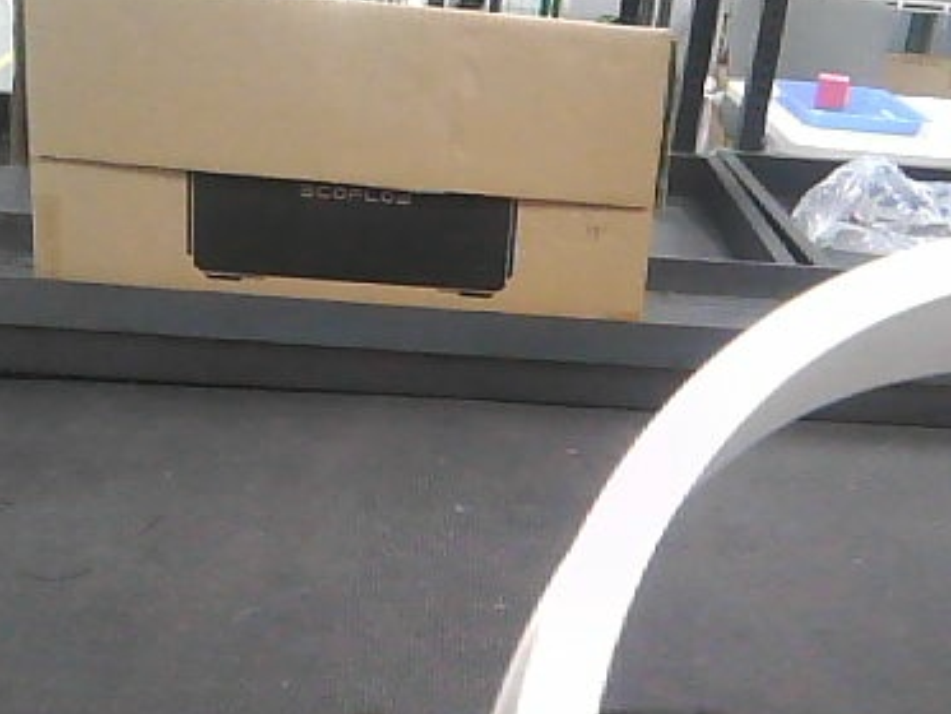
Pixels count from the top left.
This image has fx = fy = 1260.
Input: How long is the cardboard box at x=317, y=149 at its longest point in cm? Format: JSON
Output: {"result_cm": 45}
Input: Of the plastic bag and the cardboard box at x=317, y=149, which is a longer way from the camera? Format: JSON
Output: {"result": "plastic bag"}
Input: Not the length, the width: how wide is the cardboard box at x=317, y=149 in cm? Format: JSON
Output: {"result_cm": 21}
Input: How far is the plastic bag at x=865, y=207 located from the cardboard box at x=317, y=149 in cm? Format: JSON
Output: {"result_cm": 105}
